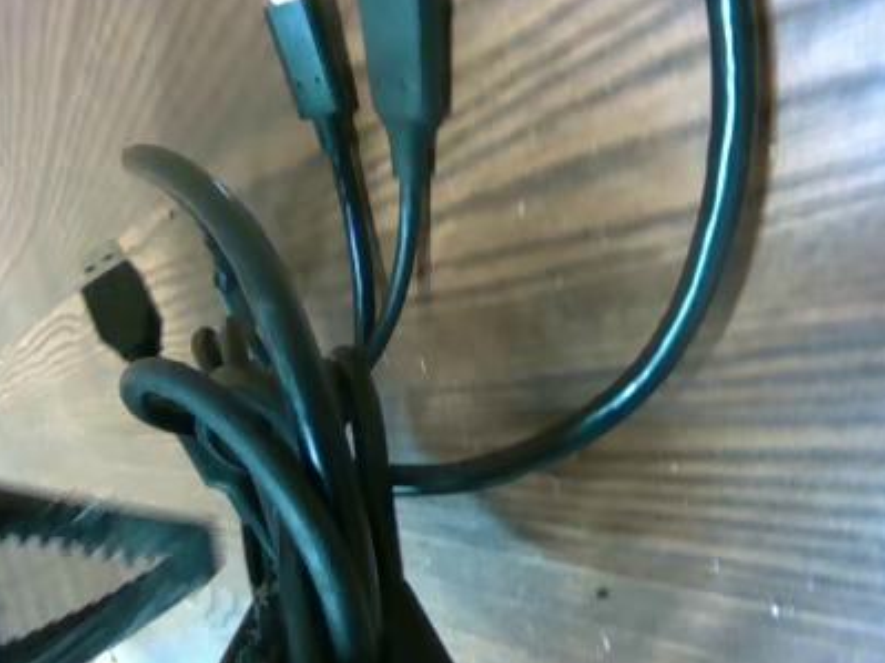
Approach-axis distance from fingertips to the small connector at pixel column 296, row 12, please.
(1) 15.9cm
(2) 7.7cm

2

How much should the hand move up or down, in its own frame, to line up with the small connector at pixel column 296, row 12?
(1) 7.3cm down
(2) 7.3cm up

2

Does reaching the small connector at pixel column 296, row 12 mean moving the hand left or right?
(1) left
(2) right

1

